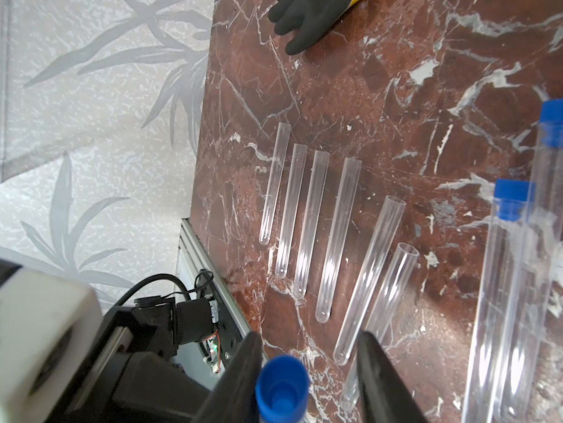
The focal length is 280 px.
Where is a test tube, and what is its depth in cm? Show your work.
Position in the image: (351, 173)
Edge pixels: (319, 321), (354, 158)
Size in the image = √((354 - 319)² + (321 - 158)²) = 167 px
Actual size ≈ 15.7 cm
Distance = focal length · actual size / size in the image = 280 · 15.7 / 167 = 26.3 cm
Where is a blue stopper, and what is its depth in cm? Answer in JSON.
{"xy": [511, 192], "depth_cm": 14.6}
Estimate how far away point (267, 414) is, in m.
0.08
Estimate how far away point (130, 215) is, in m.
0.67
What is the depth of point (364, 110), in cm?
24.6
